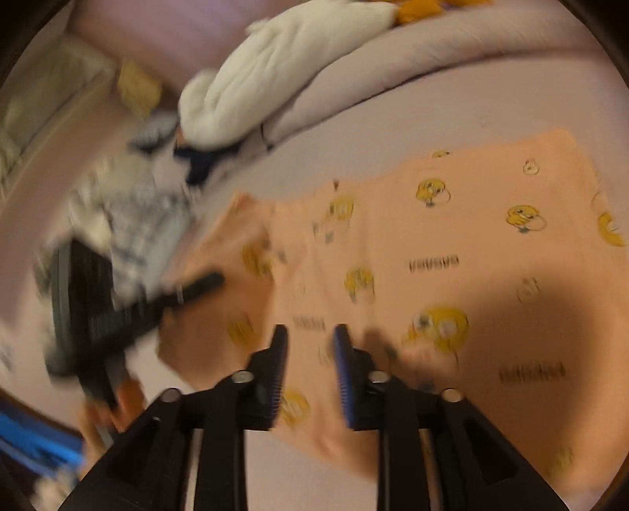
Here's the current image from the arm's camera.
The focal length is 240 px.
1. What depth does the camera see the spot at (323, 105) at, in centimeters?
It's 35.7cm away.
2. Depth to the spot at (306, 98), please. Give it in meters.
The depth is 0.370m.
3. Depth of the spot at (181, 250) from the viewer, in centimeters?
54.0cm or so.
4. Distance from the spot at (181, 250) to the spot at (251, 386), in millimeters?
They're about 568mm apart.
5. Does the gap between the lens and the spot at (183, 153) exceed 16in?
Yep.
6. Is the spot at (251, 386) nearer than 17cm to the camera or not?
Yep.
